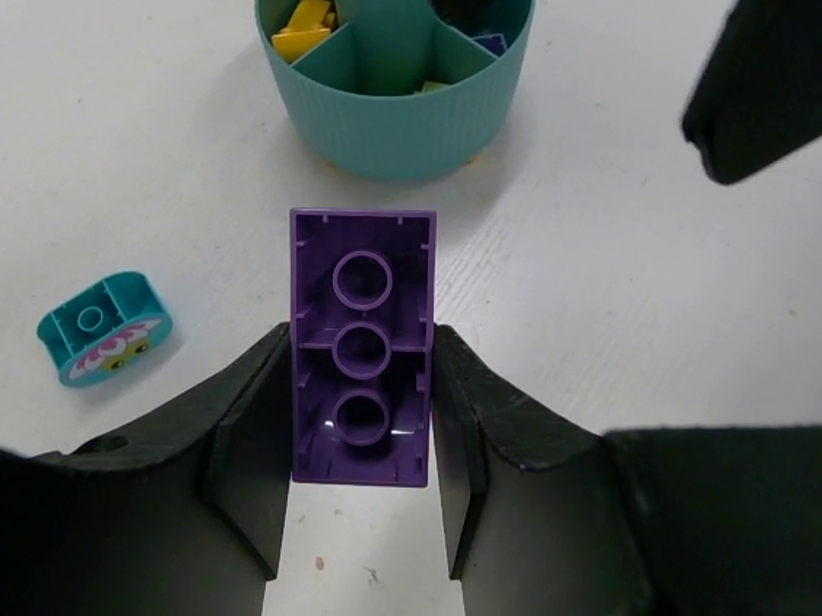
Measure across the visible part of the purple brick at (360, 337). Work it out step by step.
True span ≈ 6.3 cm
Endpoints: (358, 483), (363, 211)
Span in pixels = sqrt((363 - 358)^2 + (483 - 211)^2) = 272 px
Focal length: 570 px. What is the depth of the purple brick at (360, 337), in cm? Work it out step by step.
Depth = focal length * true span / span in pixels = 570 * 6.3 / 272 = 13.2 cm
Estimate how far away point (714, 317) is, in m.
0.315
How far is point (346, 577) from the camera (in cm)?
27.4
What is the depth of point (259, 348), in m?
0.124
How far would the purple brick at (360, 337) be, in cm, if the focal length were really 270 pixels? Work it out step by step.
Depth = focal length * true span / span in pixels = 270 * 6.3 / 272 = 6.3 cm
